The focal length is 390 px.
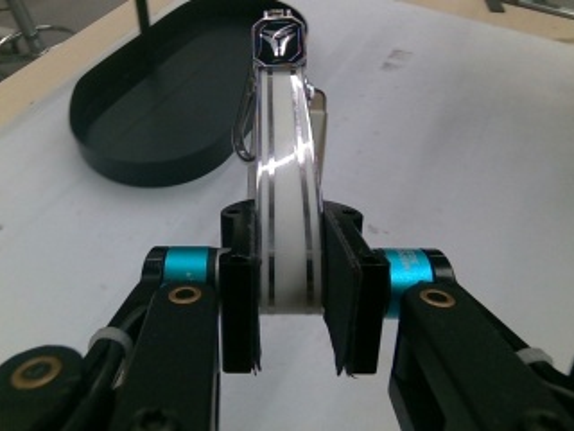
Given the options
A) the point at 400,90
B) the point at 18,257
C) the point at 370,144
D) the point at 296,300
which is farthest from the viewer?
the point at 400,90

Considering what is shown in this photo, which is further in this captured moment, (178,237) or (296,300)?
(178,237)

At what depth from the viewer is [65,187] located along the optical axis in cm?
29.8

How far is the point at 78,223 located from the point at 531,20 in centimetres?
61.6

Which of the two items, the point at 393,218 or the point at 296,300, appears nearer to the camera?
the point at 296,300

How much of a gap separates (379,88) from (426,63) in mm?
79

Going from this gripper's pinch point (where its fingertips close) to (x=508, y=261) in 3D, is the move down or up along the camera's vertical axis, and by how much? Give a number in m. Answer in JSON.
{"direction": "down", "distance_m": 0.027}

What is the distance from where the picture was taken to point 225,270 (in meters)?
0.07

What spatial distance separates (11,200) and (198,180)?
0.484 ft

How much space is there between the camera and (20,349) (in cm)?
22.3

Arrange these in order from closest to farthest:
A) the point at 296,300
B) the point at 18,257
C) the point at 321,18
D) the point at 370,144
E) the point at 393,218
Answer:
the point at 296,300 < the point at 18,257 < the point at 393,218 < the point at 370,144 < the point at 321,18

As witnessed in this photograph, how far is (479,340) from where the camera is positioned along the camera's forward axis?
5.7 cm

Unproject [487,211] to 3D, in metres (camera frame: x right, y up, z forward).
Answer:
(0.159, 0.004, 0.327)

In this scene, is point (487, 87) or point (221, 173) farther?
point (487, 87)

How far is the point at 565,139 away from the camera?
0.39m

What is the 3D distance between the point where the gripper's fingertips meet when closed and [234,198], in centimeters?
20.2

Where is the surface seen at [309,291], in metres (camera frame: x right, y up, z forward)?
(0.005, -0.016, 0.084)

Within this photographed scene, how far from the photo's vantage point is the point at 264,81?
10.8 cm

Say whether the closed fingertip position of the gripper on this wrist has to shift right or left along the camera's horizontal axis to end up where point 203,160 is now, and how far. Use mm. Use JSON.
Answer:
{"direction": "left", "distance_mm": 67}

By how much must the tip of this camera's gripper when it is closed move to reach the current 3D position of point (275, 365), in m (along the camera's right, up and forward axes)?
(-0.007, -0.085, 0.123)

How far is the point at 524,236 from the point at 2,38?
5.576ft

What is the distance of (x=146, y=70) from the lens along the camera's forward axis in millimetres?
392

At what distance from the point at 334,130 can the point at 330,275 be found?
30.2cm

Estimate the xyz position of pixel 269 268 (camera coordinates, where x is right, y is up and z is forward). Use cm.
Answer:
(-0.4, -1.1, 8.4)

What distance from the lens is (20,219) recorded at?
10.88 inches

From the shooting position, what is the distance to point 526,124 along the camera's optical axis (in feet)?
1.30

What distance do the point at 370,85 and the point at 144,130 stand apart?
0.23 metres
